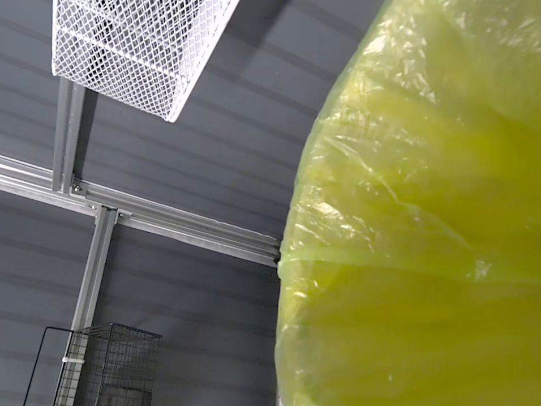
pixel (484, 247) further than 400 millimetres from cam
[A] Yes
[B] No
Answer:
B
Which sits closer to the camera, pixel (347, 389) or pixel (82, 163), in this frame?
[A] pixel (347, 389)
[B] pixel (82, 163)
Answer:
A
Of pixel (332, 101) and pixel (64, 304), which is a longer way from the camera?
[A] pixel (64, 304)
[B] pixel (332, 101)
Answer:
A
What's the z-distance of pixel (431, 385) from the camera?
[A] 477 millimetres
[B] 783 millimetres
[C] 291 millimetres
[D] 177 millimetres
Answer:
D
camera to pixel (54, 126) distance pls
[A] 823 millimetres
[B] 1868 millimetres
[C] 546 millimetres
[D] 1240 millimetres
Answer:
C
In three-dimensional space, how far apart are pixel (347, 389) and pixel (54, 126)?
[A] 554 millimetres
[B] 63 millimetres
[C] 130 millimetres
[D] 269 millimetres
Answer:
A
Please estimate how far pixel (332, 101) lies from pixel (484, 247).
[A] 360 millimetres
[B] 108 millimetres
[C] 657 millimetres
[D] 197 millimetres
Answer:
B
